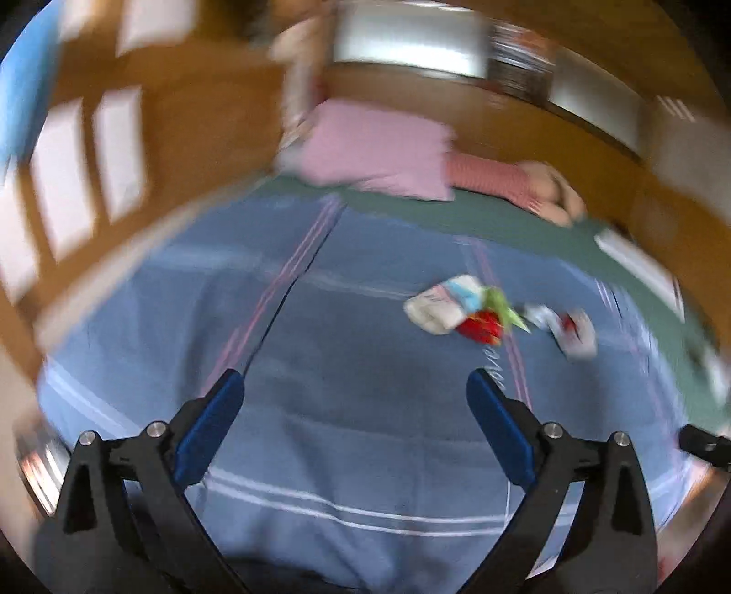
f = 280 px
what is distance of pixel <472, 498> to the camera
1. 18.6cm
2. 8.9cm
1
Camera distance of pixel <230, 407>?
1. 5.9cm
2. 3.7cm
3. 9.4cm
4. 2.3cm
3
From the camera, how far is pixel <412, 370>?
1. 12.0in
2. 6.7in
1
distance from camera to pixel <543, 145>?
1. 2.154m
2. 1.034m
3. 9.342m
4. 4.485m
2
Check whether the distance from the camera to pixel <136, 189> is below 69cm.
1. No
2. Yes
2
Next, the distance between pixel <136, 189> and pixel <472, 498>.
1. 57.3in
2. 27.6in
2
